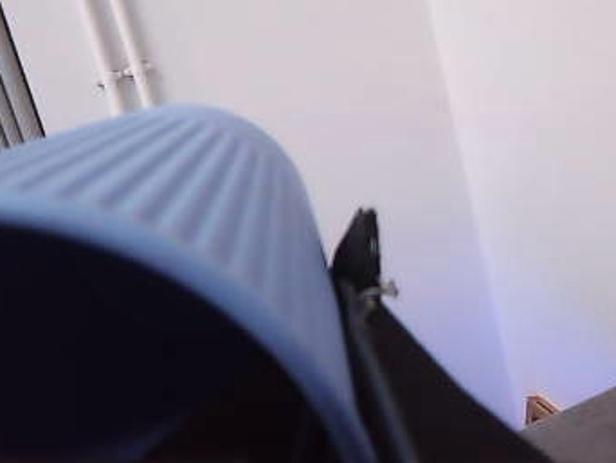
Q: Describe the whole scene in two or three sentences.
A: A blue, ribbed cup fills much of the lower left, seen from close up with its dark opening facing the camera. Beside it is a black part with a small metal screw or bolt. Behind them are pale walls, with two white pipes running along one at the upper left.
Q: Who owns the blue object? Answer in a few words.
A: Can't tell from the photo.
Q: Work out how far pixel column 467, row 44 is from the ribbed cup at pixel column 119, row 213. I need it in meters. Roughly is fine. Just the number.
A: 1.2
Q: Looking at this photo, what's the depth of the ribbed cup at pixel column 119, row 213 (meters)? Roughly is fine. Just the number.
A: 0.1
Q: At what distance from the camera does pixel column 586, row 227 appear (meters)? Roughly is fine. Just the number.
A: 1.2
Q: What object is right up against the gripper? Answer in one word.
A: Cup
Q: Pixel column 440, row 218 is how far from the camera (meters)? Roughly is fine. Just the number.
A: 1.5
